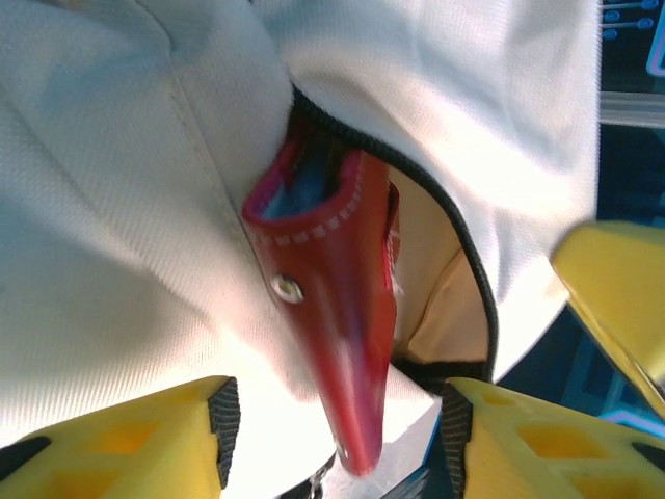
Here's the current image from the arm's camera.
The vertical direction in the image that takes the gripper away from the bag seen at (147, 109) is down.
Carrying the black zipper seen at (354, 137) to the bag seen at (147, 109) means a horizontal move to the left in the frame.
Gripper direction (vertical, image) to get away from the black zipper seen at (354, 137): down.
